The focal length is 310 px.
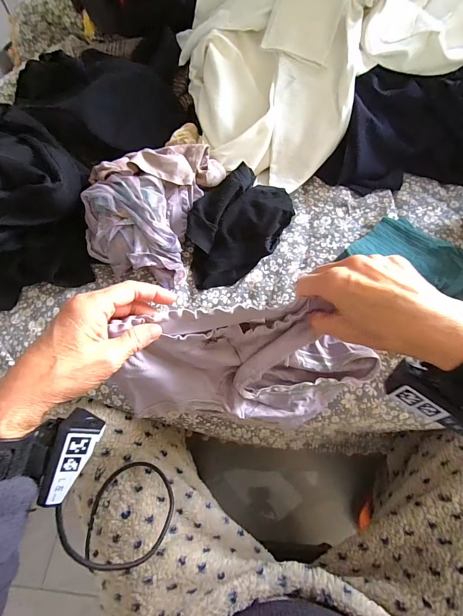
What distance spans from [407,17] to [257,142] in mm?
313

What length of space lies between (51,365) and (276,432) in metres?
0.346

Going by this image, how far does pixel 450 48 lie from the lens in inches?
17.42

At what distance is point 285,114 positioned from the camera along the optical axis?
0.477 m

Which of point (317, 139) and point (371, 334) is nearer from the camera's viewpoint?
point (371, 334)

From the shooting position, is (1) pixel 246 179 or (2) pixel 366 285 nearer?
(2) pixel 366 285

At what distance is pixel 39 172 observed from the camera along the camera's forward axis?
393 millimetres

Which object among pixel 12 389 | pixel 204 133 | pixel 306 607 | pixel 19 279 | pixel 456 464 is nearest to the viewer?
pixel 12 389

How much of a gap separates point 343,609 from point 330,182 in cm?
56.1

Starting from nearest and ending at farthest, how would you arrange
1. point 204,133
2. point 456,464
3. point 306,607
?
point 306,607, point 456,464, point 204,133

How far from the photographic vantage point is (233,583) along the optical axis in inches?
14.12

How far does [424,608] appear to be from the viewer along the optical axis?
0.343 metres

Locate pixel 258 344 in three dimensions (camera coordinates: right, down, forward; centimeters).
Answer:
(2.9, 3.9, 33.9)

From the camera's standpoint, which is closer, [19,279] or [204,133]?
[19,279]

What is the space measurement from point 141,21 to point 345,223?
0.537 metres

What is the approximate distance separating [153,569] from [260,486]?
1.311 m

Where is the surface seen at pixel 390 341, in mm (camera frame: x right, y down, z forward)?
(119, 25, 233)

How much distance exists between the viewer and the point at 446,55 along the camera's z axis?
0.442m

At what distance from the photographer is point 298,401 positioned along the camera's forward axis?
1.202ft

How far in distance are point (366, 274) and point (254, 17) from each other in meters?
0.493

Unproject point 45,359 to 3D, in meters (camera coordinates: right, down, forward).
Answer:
(-0.132, 0.037, 0.222)

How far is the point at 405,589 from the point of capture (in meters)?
0.360

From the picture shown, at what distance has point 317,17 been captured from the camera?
1.501 feet
